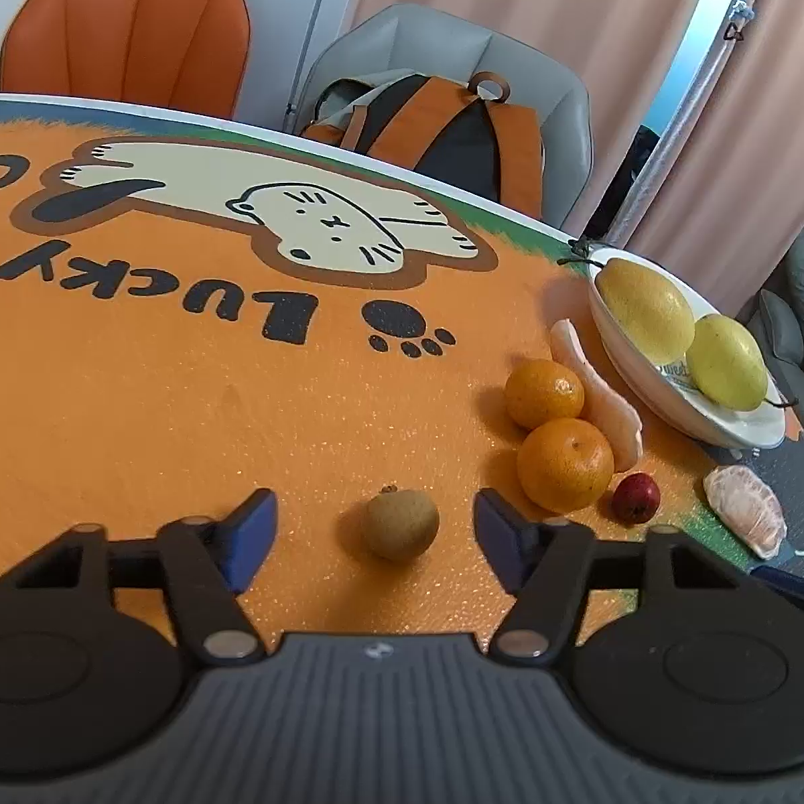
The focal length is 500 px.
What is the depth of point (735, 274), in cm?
158.6
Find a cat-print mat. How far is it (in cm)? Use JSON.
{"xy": [147, 389], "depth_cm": 19.3}
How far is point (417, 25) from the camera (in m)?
0.68
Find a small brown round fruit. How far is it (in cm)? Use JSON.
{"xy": [401, 525], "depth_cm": 16.4}
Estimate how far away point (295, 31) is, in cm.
81.8
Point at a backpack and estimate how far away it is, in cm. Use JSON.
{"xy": [436, 128], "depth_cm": 63.9}
